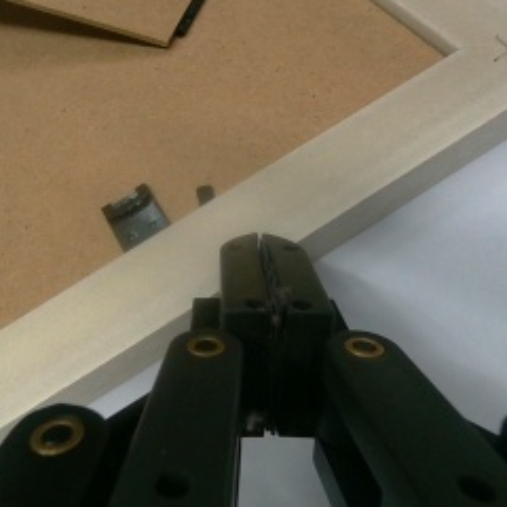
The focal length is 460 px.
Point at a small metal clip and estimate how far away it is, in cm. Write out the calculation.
Position in the image: (136, 216)
Endpoints: (113, 230), (157, 204)
Apparent size = √((157 - 113)² + (230 - 204)²) = 51 px
Actual size ≈ 1.5 cm
Distance from the camera = focal length · actual size / apparent size = 460 · 1.5 / 51 = 13.5 cm
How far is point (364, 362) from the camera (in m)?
0.07
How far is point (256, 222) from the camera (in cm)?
10.5
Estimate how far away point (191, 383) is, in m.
0.06
